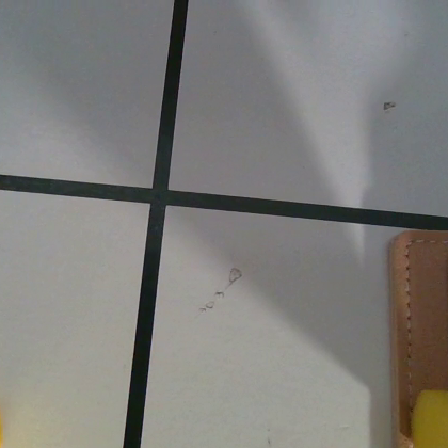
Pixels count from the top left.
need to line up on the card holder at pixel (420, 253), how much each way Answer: right: 5.2cm, up: 2.9cm
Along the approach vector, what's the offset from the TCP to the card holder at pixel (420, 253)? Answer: approx. 2.2cm
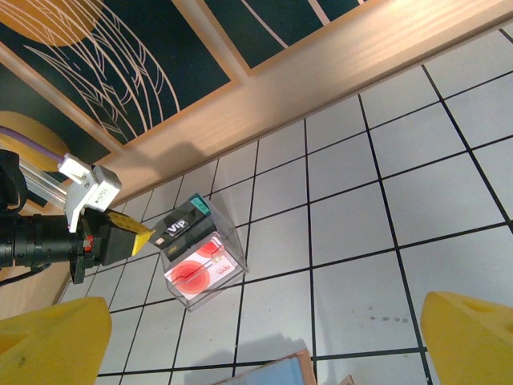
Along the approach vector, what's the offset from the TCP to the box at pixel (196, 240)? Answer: approx. 30.6cm
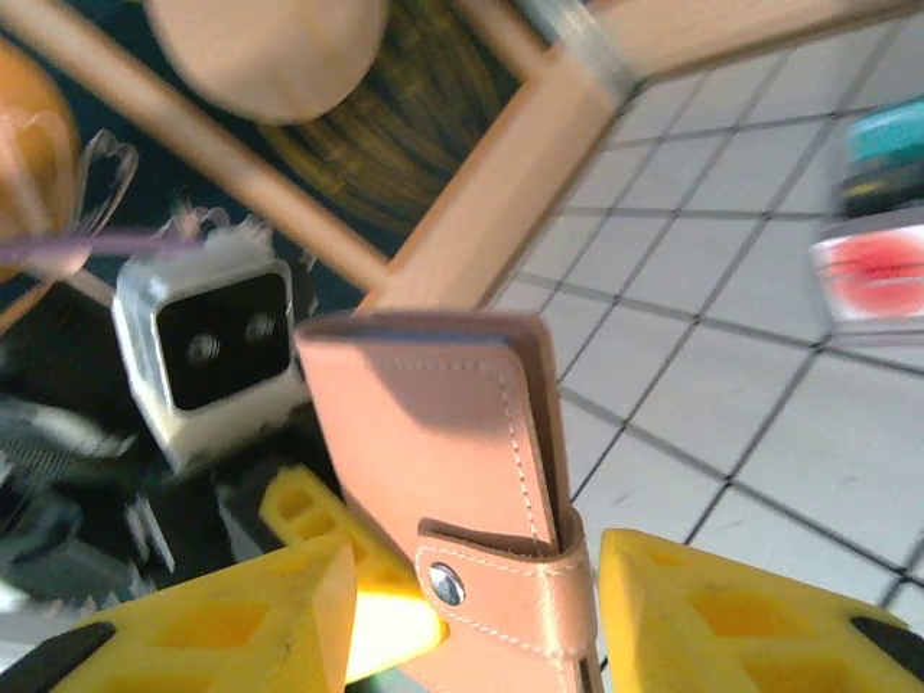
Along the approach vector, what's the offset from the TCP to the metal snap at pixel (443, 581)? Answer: approx. 2.2cm
